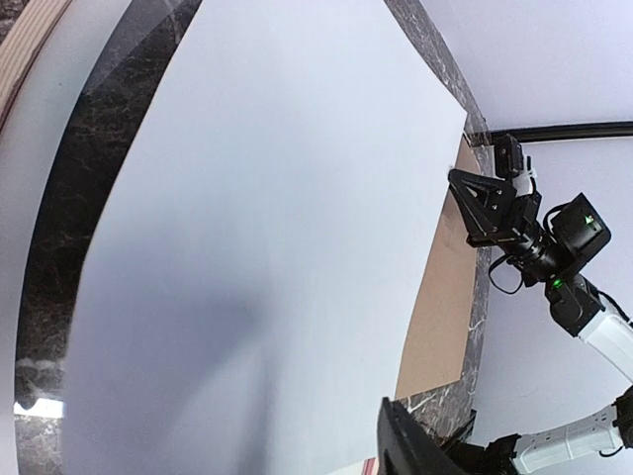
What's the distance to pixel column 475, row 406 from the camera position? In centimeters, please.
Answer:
71.1 centimeters
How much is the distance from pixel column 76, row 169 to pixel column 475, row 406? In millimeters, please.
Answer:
905 millimeters
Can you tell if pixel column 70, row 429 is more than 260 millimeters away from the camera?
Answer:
no
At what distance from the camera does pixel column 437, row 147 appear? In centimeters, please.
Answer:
39.2 centimeters
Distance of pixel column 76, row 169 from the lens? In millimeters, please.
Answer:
115 millimeters
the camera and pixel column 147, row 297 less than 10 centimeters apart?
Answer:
no
